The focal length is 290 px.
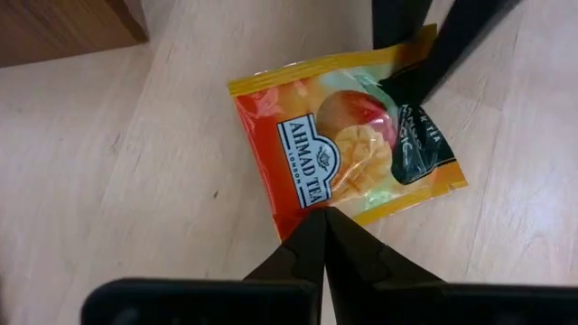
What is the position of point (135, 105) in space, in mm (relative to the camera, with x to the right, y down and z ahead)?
(-53, -21, 99)

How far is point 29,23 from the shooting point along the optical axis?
0.085 meters

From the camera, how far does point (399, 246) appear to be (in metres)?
0.111

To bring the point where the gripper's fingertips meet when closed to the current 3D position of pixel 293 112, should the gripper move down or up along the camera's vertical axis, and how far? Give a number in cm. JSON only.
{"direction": "up", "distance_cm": 3.6}

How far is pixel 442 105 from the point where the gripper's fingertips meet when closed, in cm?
6.6

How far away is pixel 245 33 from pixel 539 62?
124 millimetres

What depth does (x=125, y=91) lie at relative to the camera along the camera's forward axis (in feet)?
0.323

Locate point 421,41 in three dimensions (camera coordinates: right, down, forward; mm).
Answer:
(44, -42, 99)

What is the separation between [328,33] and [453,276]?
10.6 centimetres

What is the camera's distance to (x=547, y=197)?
0.399 ft

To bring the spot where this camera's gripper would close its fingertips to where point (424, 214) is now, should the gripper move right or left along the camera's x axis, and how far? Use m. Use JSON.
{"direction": "right", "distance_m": 0.042}

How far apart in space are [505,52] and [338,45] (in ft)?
0.239

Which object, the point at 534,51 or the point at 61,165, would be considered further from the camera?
the point at 534,51

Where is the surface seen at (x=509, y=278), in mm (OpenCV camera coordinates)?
(89, 46, 118)

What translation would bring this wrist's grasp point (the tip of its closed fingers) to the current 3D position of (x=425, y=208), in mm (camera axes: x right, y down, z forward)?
(42, -3, 4)

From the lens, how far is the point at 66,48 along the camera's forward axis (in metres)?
0.094

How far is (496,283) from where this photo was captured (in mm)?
116

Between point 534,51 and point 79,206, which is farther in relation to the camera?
point 534,51

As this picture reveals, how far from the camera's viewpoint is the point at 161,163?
0.326 ft

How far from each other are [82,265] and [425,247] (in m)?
0.122

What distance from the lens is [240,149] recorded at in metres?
0.104

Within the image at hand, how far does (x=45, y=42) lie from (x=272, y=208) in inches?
3.49

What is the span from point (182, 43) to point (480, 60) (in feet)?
0.386

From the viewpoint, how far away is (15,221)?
0.301ft

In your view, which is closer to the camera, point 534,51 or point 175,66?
point 175,66
